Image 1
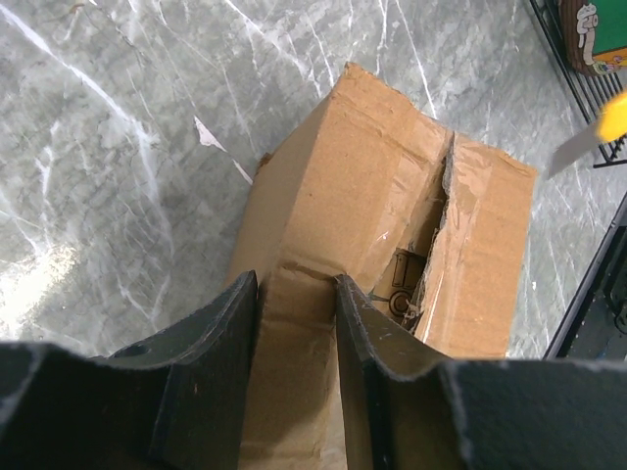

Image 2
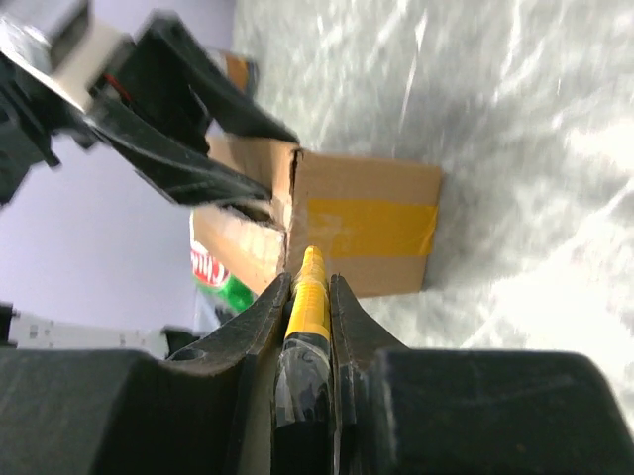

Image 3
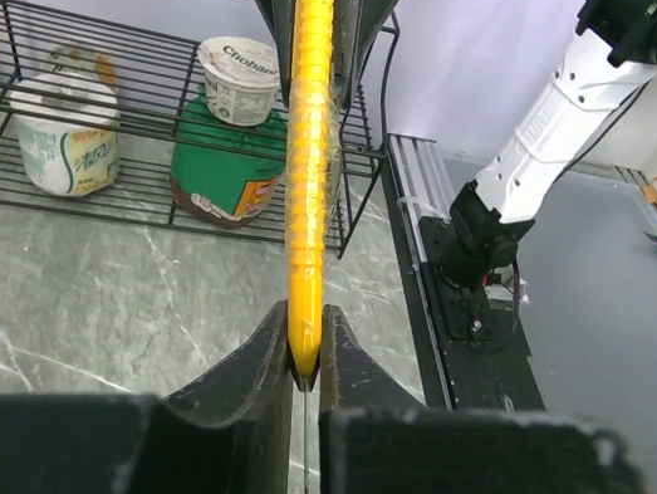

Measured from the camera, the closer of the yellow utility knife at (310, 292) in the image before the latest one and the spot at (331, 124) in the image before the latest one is the yellow utility knife at (310, 292) in the image before the latest one.
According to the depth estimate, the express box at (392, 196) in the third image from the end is 153 millimetres from the camera.
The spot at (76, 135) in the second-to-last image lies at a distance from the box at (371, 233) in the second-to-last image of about 245 millimetres.
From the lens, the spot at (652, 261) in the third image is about 821 millimetres away.
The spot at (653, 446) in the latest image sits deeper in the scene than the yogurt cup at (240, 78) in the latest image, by 96 millimetres.
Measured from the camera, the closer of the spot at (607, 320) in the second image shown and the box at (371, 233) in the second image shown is the spot at (607, 320) in the second image shown.
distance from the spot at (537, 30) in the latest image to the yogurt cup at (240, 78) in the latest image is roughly 482 millimetres
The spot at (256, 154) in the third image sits 508 millimetres from the camera.
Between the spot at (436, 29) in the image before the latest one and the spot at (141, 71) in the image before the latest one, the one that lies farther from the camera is the spot at (436, 29) in the image before the latest one.
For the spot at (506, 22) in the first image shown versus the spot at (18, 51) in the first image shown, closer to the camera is the spot at (18, 51) in the first image shown.
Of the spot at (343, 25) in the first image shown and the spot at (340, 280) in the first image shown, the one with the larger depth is the spot at (343, 25) in the first image shown.
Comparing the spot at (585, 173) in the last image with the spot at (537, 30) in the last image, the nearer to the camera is the spot at (537, 30) in the last image.
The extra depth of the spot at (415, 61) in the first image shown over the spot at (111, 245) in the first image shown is 118 millimetres.
